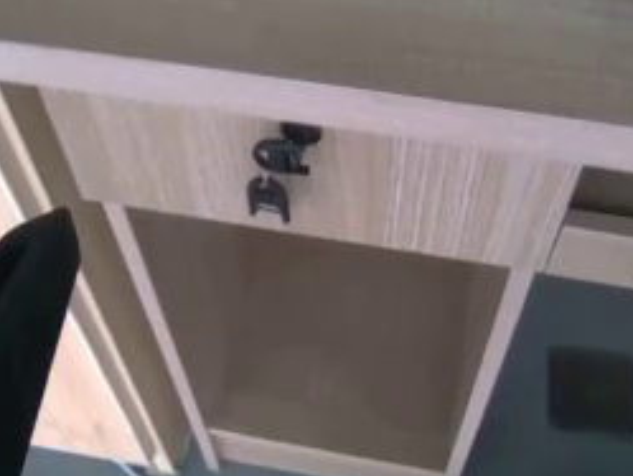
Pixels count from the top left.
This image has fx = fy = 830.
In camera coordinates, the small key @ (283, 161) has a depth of 17.5 in.
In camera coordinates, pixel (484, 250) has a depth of 20.1 in.
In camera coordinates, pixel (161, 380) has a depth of 34.3 in.
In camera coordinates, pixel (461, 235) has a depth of 19.7 in.
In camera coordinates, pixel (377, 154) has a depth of 17.8 in.
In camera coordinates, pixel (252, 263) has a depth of 39.6 in.
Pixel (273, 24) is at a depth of 16.7 in.
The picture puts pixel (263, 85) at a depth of 16.0 in.
